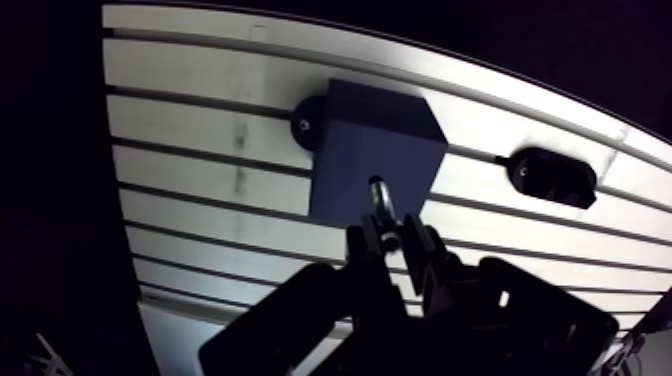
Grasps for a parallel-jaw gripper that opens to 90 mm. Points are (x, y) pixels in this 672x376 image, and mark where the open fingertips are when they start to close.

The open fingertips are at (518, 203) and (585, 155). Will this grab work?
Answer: Yes

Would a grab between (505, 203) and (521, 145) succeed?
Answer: No

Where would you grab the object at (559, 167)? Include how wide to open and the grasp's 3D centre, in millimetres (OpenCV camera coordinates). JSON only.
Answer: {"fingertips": [[544, 204], [570, 143]], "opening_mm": 68, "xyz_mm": [215, -15, 301]}

